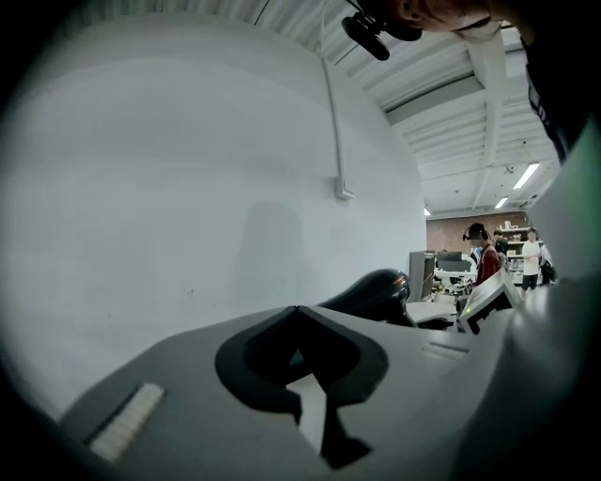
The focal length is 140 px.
Of the pair point x=309, y=148 and the plain white wall seen at x=189, y=189, the one farther out is point x=309, y=148.
Of the pair point x=286, y=176 and point x=240, y=178, the one farther out is point x=286, y=176.
Of the pair point x=366, y=252 and point x=244, y=281, the one farther out is point x=366, y=252.
Of the pair point x=292, y=192 and point x=193, y=210, the one farther out is point x=292, y=192.
Taking depth into account, point x=366, y=252 and the plain white wall seen at x=189, y=189 are 74.4 centimeters apart.
In the real scene, point x=292, y=192 and point x=309, y=148 are separated by 21.0 centimeters, point to point.
Point x=193, y=210 and point x=244, y=281 sit about 22.0 centimeters from each other.
